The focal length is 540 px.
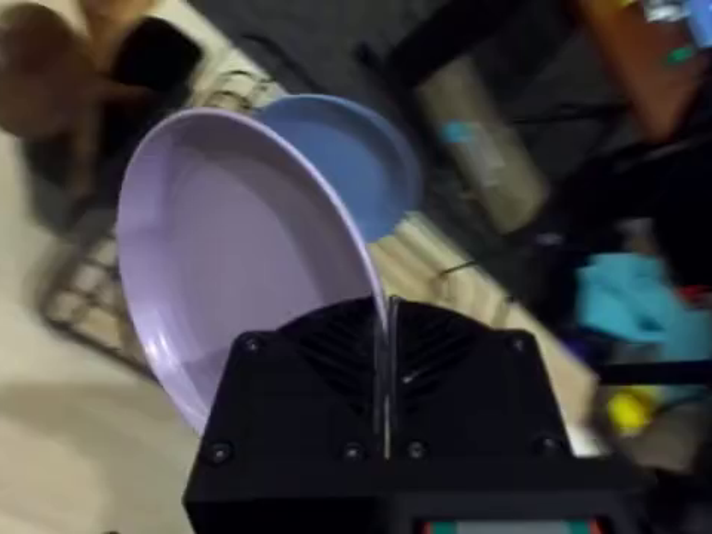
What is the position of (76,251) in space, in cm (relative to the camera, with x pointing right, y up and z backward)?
(-23.4, 1.3, -46.3)

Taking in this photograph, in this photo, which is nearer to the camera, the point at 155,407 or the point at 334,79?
the point at 155,407

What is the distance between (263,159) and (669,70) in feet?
5.25

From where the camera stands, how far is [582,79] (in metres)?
2.71

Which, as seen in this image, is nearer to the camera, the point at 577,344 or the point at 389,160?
the point at 389,160

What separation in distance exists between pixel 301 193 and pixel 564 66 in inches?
110.73

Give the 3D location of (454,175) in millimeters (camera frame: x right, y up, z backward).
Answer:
(374, 346, -2038)

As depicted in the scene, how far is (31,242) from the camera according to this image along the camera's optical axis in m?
0.45

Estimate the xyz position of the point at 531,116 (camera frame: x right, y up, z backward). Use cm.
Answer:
(79.5, 68.2, -241.3)

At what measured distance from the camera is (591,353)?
6.212ft

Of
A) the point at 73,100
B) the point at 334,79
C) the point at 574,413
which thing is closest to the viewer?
the point at 73,100

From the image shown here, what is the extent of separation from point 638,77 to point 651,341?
3.391 ft

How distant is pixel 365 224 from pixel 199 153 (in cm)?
33.3

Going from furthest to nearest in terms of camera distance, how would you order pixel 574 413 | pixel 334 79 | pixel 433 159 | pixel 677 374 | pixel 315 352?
pixel 433 159 > pixel 334 79 > pixel 677 374 > pixel 574 413 > pixel 315 352

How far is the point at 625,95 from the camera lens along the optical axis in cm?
133.5

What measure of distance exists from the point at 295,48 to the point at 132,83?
1.42m

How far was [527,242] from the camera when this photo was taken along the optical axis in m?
2.19

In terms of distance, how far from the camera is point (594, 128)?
2664 mm

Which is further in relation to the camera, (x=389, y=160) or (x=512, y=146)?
(x=512, y=146)

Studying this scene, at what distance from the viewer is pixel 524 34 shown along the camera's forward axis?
2.49 m

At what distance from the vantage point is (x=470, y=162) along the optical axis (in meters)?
1.93

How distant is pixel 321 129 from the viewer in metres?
0.49

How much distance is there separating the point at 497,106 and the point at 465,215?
593mm
